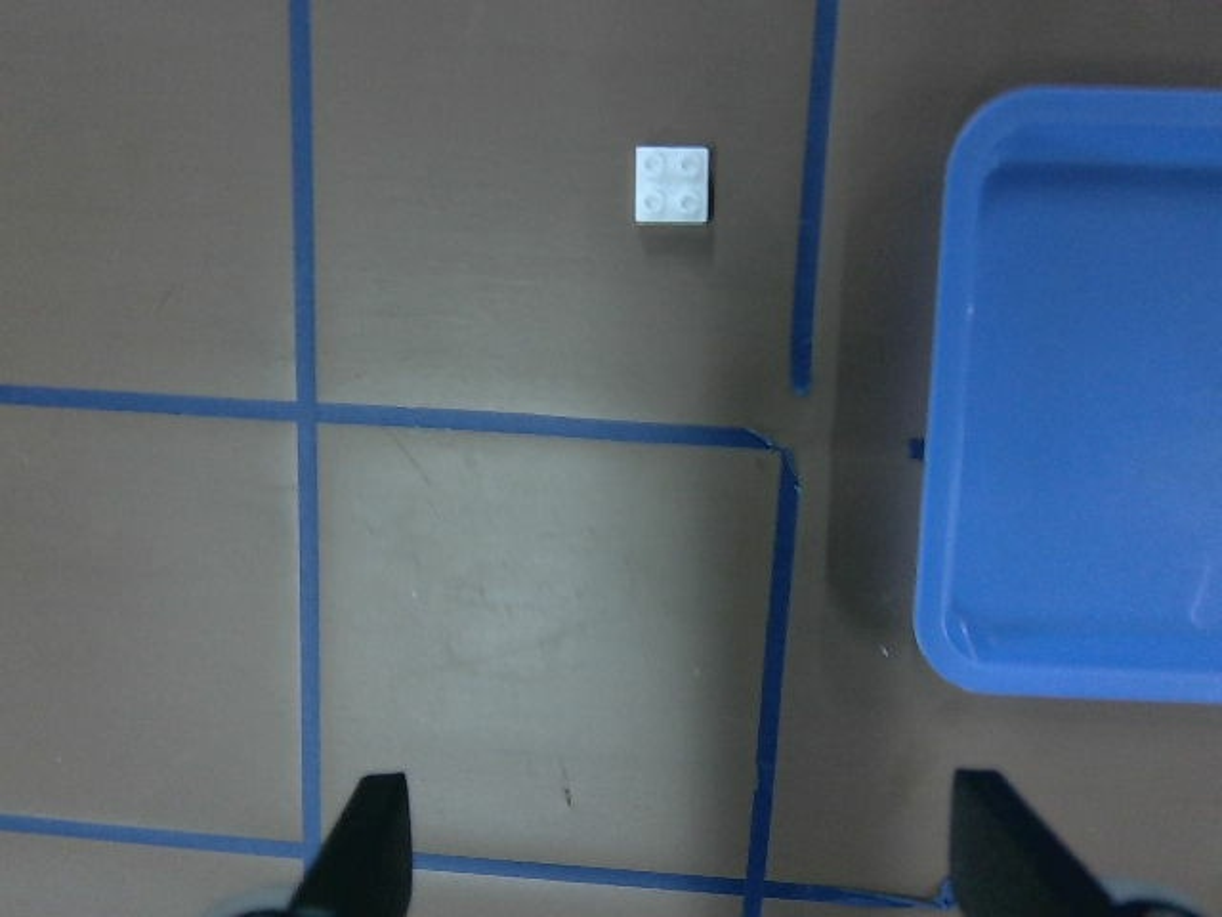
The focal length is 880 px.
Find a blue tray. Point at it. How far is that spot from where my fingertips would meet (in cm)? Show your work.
Where the fingertips would meet: at (684, 779), depth ≈ 16.0 cm
Blue tray: at (1072, 577), depth ≈ 37.7 cm
Ahead = object depth - fingertip depth = 37.7 - 16.0 = 21.7 cm
Right of the fingertips ≈ 18.2 cm
Down from the fingertips ≈ -0.7 cm
Distance = √(ahead² + right² + down²) = √(21.7² + 18.2² + (-0.7)²) = 28.3 cm
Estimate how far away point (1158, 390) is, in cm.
36.2
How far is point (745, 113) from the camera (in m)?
0.354
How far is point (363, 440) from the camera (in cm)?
38.6
